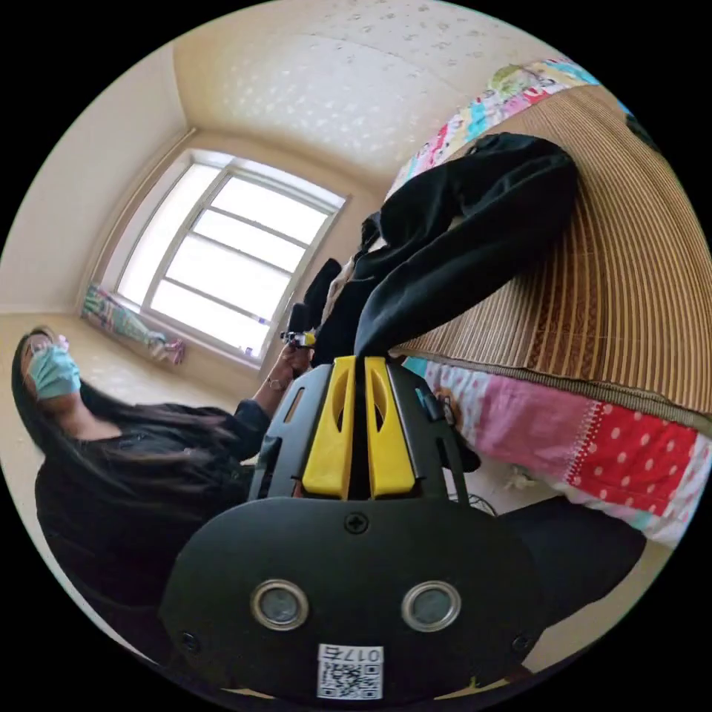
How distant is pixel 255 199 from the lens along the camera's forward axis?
1439mm

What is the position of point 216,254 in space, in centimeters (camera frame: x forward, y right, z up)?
(143.1, -124.1, 95.6)

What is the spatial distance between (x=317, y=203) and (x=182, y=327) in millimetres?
1632

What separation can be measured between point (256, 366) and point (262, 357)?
81 millimetres

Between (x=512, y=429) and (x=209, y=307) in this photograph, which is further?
(x=209, y=307)

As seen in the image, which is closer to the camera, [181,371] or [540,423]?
[540,423]

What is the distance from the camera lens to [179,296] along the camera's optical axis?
54.50 inches

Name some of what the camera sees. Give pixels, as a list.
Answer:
- bamboo mat (630, 297)
- patchwork quilt (630, 460)
- black long pants (452, 245)

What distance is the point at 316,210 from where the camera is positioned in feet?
5.268

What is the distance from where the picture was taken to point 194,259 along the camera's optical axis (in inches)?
54.18

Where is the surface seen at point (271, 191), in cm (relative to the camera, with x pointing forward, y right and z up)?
(146.3, -81.7, 161.7)

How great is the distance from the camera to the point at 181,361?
1.369 metres

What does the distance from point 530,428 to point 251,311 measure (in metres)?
1.858

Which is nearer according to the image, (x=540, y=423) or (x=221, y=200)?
(x=540, y=423)

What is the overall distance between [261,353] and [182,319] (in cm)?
82.5

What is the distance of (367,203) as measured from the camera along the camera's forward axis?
1498 millimetres

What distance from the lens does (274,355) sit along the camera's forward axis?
1.614m

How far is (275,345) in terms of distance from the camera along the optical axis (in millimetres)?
1596
